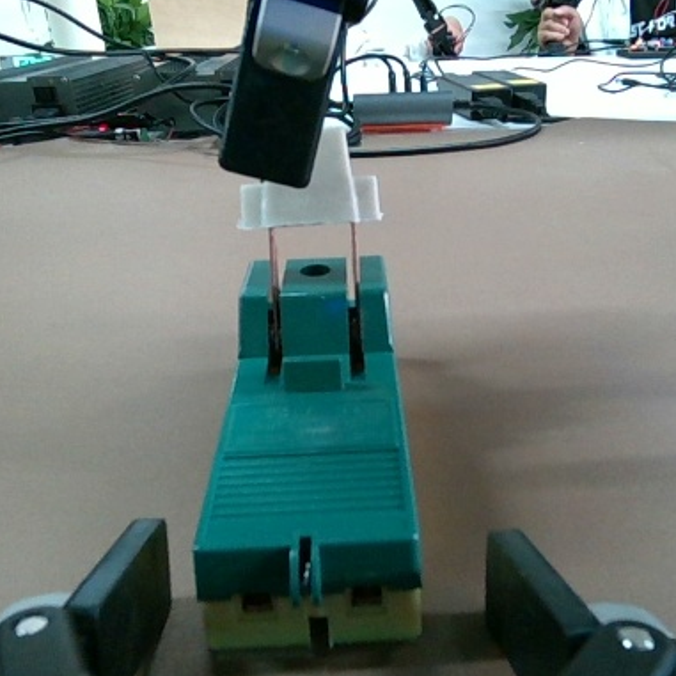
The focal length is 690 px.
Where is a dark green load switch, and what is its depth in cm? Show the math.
Location: (313, 492)
Opposite edges: (213, 458), (408, 449)
Size in pixels = sqrt((408 - 213)^2 + (458 - 449)^2) = 195 px
Real size ≈ 4.3 cm
Distance = focal length * real size / size in pixels = 690 * 4.3 / 195 = 15.2 cm
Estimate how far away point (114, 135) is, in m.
0.617
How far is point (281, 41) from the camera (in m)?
0.159
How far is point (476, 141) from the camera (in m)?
0.556
